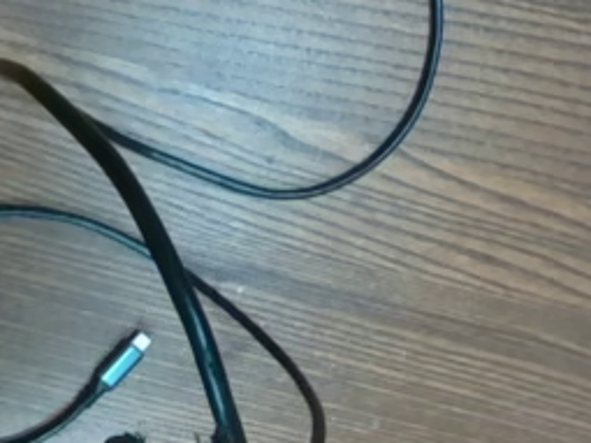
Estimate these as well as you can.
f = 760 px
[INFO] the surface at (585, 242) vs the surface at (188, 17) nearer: The surface at (188, 17).
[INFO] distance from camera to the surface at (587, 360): 41.0 centimetres.
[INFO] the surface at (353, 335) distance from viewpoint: 37.0 centimetres.
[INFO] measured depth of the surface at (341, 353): 37.0 centimetres.
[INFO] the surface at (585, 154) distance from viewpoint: 39.4 centimetres.
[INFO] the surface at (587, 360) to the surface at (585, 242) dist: 6.1 centimetres.
